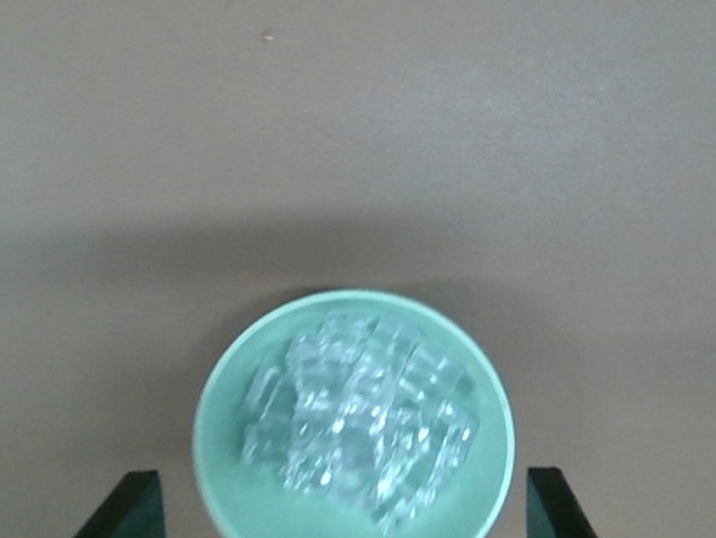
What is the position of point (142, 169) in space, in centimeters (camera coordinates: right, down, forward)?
(-10.4, -4.8, 33.0)

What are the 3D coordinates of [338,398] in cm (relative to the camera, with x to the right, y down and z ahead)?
(-0.9, 5.9, 31.6)

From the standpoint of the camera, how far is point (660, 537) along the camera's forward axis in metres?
0.342

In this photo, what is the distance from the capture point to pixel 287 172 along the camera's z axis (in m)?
0.326

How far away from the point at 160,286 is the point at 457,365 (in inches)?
5.88

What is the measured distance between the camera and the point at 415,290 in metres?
0.332

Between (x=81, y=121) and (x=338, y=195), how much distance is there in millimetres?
129

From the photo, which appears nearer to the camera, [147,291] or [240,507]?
[240,507]

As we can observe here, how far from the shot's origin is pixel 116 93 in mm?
325

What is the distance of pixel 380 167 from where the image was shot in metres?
0.324

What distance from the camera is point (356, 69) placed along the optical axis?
31.8 cm

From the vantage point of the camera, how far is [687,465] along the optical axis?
33.6 cm

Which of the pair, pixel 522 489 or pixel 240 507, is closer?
pixel 240 507

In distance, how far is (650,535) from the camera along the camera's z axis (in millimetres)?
342

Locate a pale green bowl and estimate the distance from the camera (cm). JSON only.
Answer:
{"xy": [352, 444], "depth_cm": 32.1}

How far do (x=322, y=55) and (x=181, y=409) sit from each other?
7.37 inches

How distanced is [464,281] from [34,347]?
8.49 inches
